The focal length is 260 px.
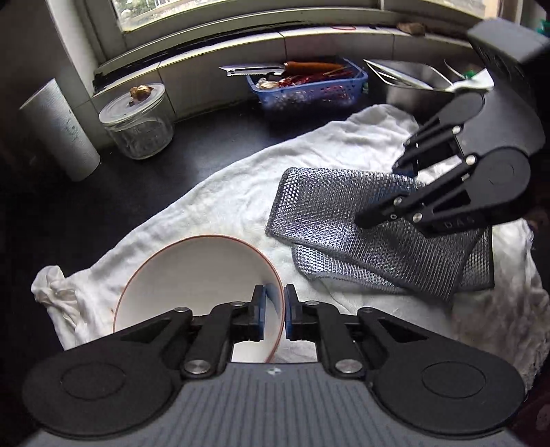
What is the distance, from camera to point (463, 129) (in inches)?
5.53

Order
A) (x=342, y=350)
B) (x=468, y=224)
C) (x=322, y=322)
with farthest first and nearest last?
(x=468, y=224) > (x=322, y=322) > (x=342, y=350)

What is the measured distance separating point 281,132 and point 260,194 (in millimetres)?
114

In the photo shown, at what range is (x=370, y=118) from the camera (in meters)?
0.31

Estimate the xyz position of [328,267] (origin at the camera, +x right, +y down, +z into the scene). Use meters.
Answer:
(0.046, 0.032, 0.211)

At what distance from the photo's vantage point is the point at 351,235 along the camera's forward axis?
0.21 meters

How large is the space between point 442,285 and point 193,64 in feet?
1.43

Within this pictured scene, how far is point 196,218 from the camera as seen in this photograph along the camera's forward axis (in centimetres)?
26.3

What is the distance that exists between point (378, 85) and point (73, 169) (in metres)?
0.51

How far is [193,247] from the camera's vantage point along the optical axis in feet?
0.58

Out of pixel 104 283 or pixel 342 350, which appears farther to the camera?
pixel 104 283

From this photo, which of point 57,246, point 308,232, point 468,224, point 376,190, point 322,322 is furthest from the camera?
point 57,246

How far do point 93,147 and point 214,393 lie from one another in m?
0.46

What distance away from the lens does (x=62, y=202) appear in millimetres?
326

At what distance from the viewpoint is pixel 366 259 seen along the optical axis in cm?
20.5

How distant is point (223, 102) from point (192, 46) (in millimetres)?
121

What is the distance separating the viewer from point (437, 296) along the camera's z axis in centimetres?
18.3

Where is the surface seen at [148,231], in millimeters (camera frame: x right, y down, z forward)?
(-135, 2, 256)

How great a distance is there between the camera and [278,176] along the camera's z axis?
0.929ft

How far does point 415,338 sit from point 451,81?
0.47 metres

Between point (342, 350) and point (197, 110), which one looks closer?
point (342, 350)

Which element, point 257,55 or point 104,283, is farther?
point 257,55

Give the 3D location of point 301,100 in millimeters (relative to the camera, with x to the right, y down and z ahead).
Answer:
(39, -176, 320)
